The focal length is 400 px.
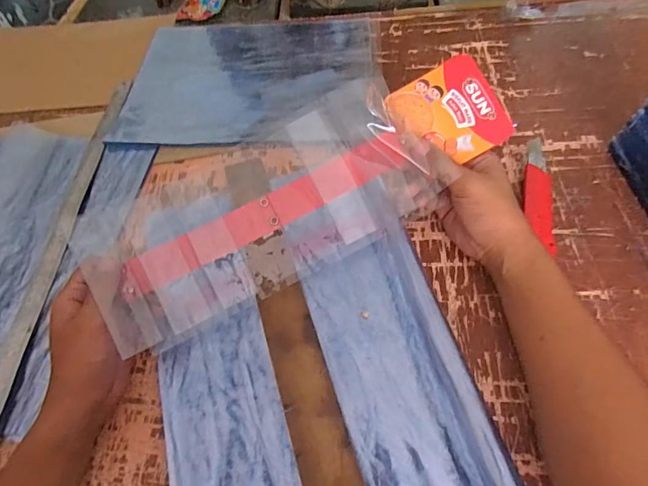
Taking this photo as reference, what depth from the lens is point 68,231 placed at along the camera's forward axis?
476 millimetres

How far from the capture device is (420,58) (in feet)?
1.980

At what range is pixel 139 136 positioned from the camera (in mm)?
542

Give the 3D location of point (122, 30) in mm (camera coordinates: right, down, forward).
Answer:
(-373, -393, 721)

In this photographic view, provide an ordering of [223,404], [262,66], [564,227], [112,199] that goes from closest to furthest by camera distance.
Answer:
[223,404] → [564,227] → [112,199] → [262,66]

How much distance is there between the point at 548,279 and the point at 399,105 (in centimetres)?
21.7

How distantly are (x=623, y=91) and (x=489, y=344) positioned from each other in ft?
1.334

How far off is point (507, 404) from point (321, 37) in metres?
0.583

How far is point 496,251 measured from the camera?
0.371 m

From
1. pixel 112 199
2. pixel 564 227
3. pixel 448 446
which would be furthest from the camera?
pixel 112 199

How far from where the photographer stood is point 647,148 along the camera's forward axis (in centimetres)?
42.4

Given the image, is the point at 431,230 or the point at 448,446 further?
the point at 431,230

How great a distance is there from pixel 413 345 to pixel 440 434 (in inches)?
2.95

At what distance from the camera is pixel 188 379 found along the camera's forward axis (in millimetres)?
376

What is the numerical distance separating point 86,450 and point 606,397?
0.411 m

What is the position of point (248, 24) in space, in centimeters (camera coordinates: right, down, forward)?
(-13.5, -39.2, 70.1)

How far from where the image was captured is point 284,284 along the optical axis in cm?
40.5

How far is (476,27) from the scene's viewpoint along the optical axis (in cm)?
63.0

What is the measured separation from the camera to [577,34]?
60.1 centimetres

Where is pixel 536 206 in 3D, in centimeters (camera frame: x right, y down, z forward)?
(22.6, -3.9, 42.6)

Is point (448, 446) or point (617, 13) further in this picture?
point (617, 13)

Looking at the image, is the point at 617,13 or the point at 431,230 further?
the point at 617,13

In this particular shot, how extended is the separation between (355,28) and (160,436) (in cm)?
63.5
